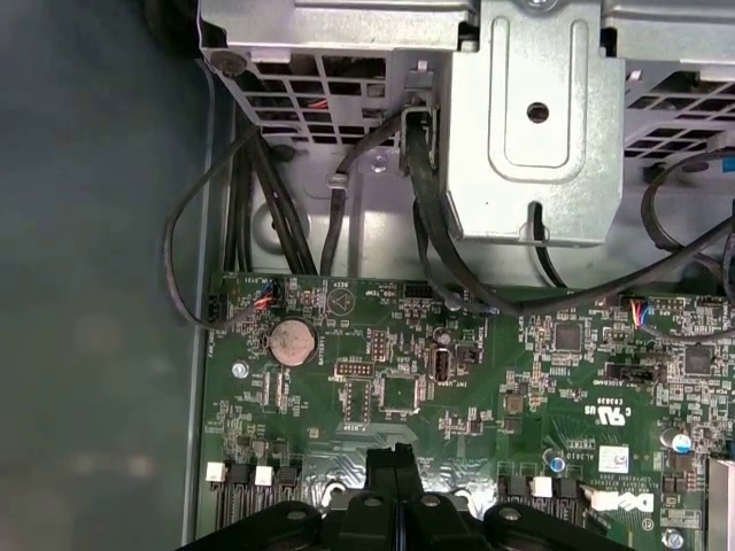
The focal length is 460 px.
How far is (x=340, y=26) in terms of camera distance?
13.0 cm

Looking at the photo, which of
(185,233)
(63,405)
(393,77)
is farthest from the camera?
(185,233)

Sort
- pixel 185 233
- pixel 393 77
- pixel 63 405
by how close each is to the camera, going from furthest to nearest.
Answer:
pixel 185 233 → pixel 393 77 → pixel 63 405

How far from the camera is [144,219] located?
152 mm

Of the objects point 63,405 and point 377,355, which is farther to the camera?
point 377,355

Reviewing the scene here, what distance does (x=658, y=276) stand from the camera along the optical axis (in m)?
0.189

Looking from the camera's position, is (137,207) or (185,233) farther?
(185,233)

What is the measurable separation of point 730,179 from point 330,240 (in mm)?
197

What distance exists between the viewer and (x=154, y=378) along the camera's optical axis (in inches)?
6.52

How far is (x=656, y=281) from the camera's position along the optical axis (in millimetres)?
213

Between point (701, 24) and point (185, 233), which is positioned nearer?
point (701, 24)

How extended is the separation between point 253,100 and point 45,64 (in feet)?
0.246

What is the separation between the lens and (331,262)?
220mm

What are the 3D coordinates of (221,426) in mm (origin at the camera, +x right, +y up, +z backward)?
(-65, -66, -205)

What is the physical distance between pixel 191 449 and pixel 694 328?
0.753ft

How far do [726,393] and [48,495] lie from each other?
255 millimetres

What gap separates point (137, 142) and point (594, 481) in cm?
22.6

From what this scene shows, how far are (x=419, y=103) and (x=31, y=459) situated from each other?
152 millimetres

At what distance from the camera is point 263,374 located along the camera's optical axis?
0.206m

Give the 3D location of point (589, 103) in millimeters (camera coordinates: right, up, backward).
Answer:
(62, 49, -125)

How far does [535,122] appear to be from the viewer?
0.412 ft

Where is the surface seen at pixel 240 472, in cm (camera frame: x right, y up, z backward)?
(-5.1, -7.9, -18.7)

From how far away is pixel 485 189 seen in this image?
124mm
